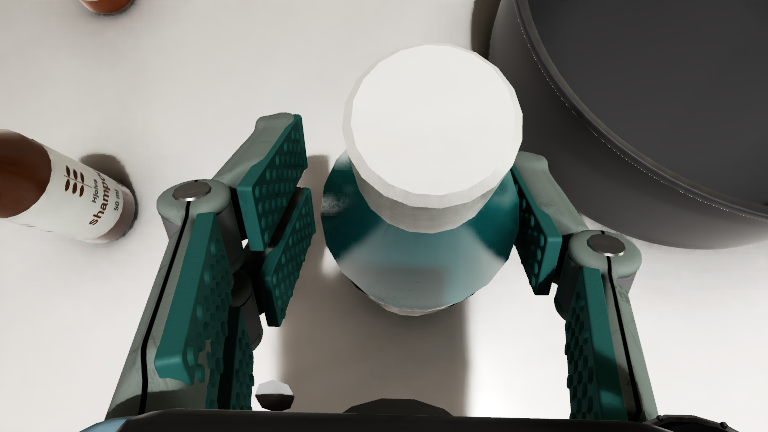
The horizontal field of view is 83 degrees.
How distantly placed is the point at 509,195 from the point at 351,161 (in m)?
0.054

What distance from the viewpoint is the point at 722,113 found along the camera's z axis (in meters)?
0.230

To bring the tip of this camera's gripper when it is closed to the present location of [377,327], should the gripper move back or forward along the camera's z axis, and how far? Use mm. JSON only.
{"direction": "forward", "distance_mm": 80}

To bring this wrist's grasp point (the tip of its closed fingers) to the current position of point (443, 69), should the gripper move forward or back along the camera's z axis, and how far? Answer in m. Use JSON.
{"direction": "back", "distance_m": 0.067}

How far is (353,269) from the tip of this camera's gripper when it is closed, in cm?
3.4

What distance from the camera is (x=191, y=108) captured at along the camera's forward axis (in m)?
0.245

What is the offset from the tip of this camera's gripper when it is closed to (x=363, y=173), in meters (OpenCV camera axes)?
(-0.009, -0.002, -0.069)

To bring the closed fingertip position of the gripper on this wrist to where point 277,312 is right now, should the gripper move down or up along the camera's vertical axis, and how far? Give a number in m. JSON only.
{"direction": "down", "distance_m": 0.030}

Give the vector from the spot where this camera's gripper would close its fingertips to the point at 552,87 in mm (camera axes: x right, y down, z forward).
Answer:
(60, -46, 38)

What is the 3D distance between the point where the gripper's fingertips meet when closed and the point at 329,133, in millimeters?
119

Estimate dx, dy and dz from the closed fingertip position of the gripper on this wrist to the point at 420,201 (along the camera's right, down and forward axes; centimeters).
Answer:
(-0.1, 0.2, -7.1)

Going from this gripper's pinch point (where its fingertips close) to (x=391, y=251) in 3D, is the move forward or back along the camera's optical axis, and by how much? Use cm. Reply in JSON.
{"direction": "back", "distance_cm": 3.9}

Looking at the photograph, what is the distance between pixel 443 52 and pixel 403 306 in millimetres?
63

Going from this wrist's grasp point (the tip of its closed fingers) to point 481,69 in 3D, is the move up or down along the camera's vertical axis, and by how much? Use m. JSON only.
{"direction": "up", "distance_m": 0.018}

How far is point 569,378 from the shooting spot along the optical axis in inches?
3.33

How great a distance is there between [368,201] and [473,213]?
0.060 feet

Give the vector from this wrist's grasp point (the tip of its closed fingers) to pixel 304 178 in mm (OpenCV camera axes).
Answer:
(-48, -16, 100)

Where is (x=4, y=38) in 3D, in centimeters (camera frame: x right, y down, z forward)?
(-22.8, -10.7, 26.2)

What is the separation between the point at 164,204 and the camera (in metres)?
0.089

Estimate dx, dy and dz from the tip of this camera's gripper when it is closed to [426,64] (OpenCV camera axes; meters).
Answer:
(0.001, -0.019, -0.067)
